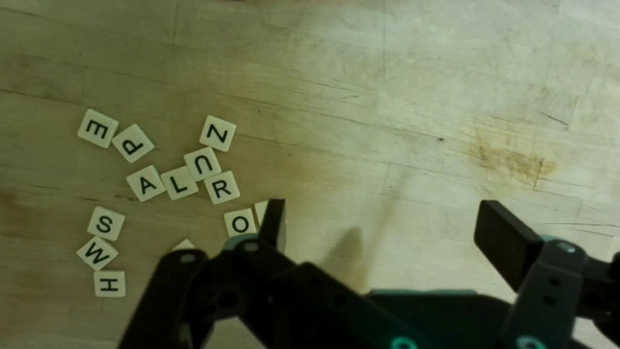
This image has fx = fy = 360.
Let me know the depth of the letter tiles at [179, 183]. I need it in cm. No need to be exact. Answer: About 23 centimeters
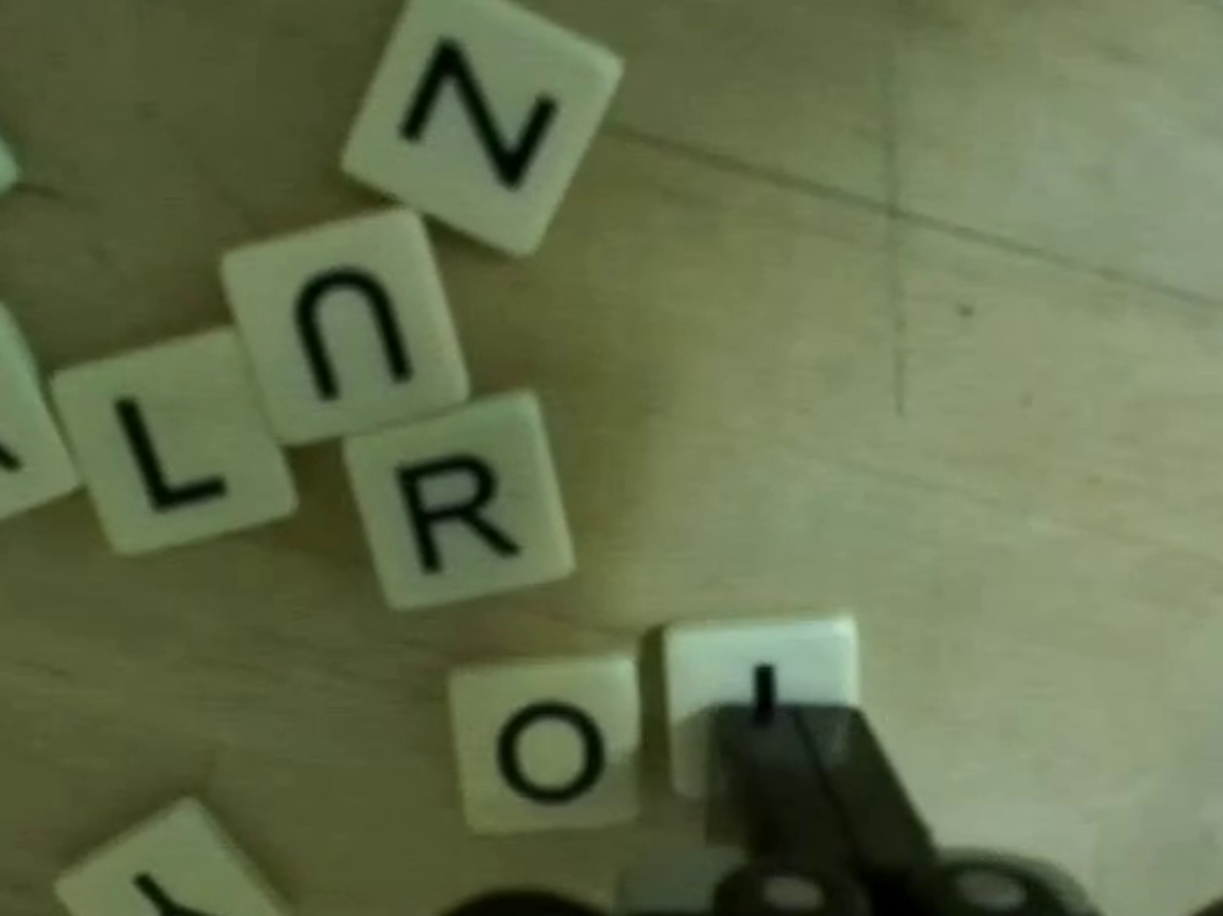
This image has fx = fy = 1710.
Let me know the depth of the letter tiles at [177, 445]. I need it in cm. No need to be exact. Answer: About 16 centimeters
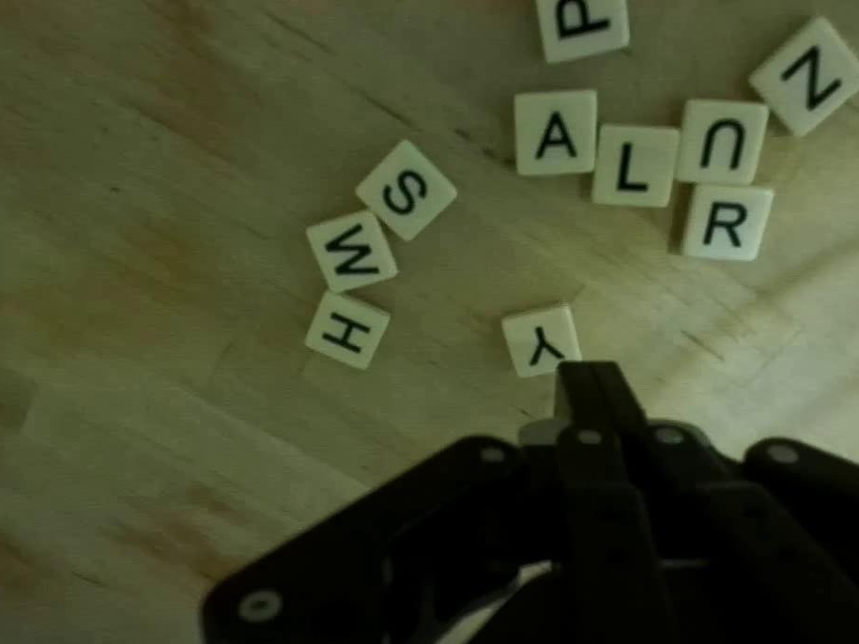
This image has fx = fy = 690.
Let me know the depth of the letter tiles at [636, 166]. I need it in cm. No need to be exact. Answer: About 16 centimeters
